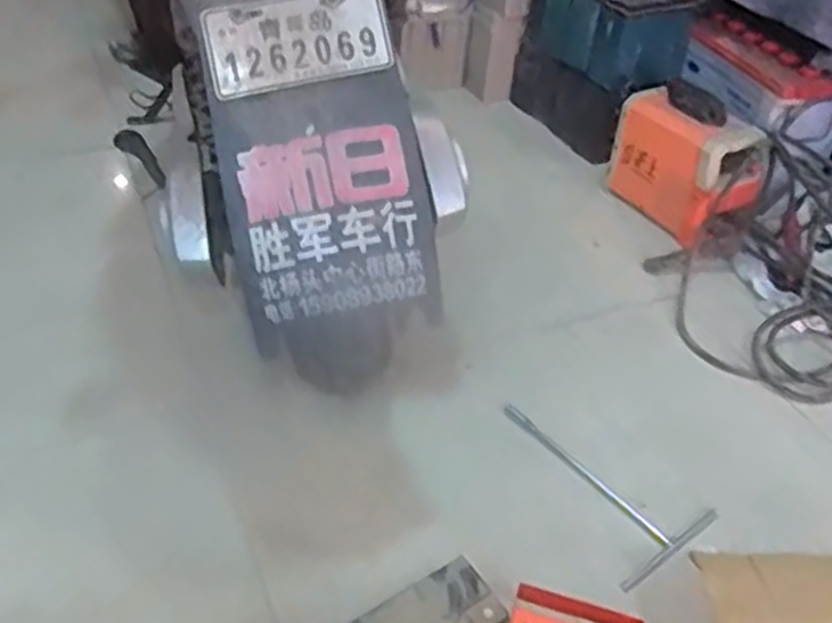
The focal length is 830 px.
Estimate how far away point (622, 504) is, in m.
1.096
